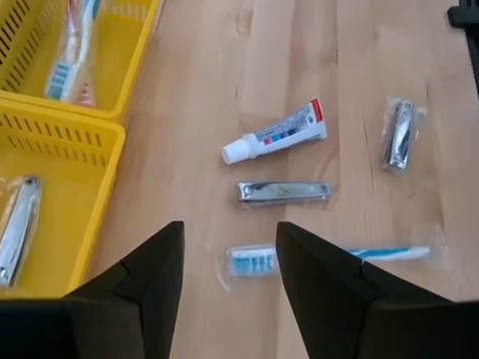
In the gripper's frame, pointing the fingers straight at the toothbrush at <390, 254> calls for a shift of 13 centimetres right and 8 centimetres down.
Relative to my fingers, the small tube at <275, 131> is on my right.
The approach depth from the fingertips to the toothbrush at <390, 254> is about 12 centimetres.
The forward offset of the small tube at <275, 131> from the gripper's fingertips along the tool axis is 16 centimetres.
